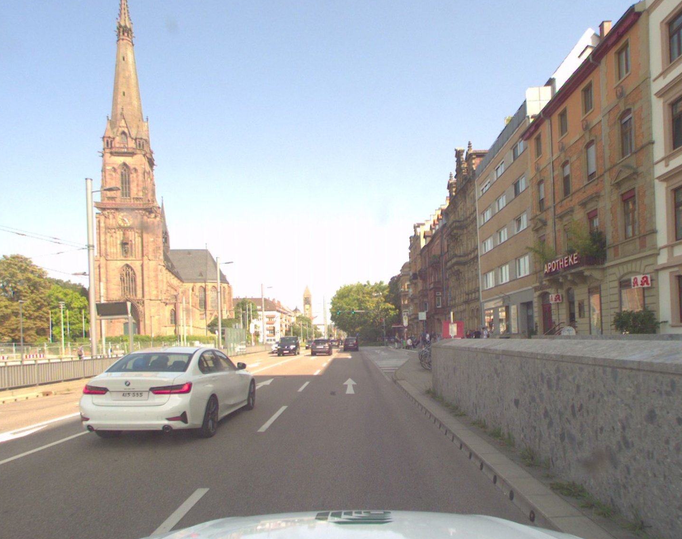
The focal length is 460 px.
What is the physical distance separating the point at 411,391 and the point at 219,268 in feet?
104

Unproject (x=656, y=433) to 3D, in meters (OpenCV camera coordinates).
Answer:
(2.14, 1.10, 2.98)

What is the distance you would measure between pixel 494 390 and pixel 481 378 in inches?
32.9

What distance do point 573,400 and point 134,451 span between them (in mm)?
5270

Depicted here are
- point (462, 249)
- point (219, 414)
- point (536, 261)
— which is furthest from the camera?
point (462, 249)

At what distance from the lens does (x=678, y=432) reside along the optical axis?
277cm

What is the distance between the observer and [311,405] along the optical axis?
34.3ft

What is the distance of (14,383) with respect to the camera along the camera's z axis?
49.6 ft

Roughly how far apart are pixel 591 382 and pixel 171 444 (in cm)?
499

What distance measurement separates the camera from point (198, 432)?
6553 mm

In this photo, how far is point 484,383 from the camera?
696 centimetres

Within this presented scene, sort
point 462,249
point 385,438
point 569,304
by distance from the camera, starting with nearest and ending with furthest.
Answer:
point 385,438 < point 569,304 < point 462,249

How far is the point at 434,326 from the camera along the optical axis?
2841 inches

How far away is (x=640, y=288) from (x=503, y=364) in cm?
2052

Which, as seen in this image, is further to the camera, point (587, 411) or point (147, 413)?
point (147, 413)

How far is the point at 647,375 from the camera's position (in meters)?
3.10

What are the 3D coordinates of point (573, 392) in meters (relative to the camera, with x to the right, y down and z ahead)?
(2.15, 1.13, 4.13)

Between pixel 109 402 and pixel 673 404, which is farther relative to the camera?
pixel 109 402

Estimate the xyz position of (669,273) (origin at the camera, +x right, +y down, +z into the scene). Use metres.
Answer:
(13.58, 0.21, 19.08)

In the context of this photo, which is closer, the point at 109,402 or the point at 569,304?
the point at 109,402

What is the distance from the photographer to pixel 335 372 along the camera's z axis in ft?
67.6

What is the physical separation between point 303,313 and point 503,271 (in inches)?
1421

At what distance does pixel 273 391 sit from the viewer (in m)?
13.4
